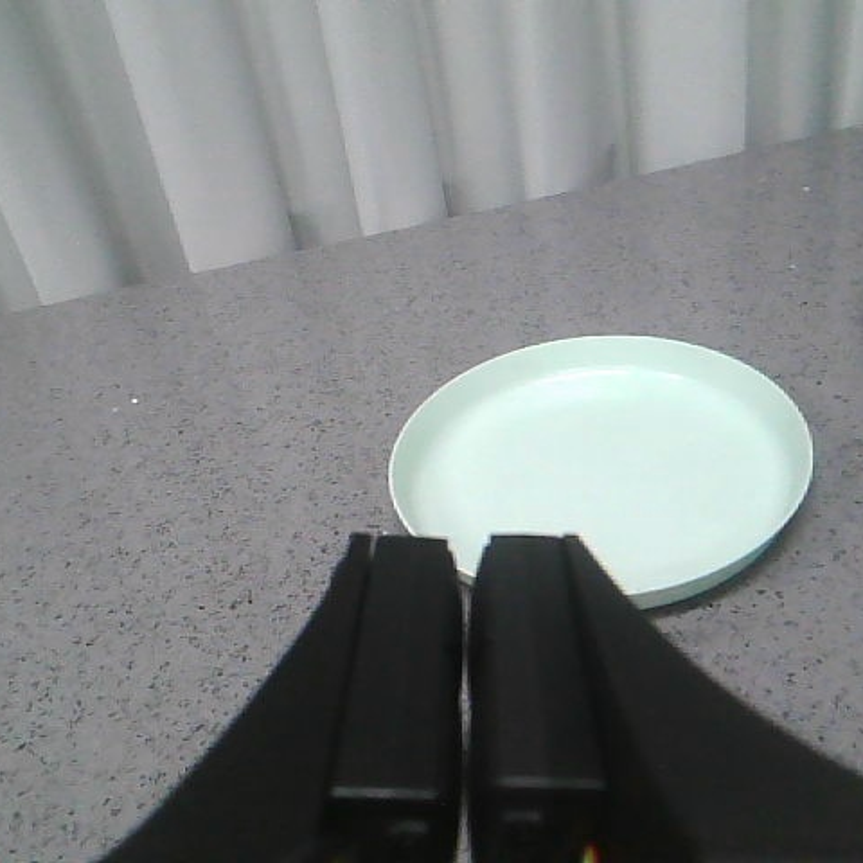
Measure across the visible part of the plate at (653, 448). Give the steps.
Actual size ≈ 18.1 cm
Opposite edges: (399, 434), (803, 495)
Apparent size = √((803 - 399)² + (495 - 434)²) = 409 px
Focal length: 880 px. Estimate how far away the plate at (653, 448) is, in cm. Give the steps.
Depth = focal length · actual size / apparent size = 880 · 18.1 / 409 = 38.9 cm
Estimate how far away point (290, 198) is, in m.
0.71
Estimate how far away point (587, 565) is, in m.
0.10
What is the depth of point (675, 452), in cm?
40.4
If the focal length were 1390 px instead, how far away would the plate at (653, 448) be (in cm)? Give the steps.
Depth = focal length · actual size / apparent size = 1390 · 18.1 / 409 = 61.5 cm
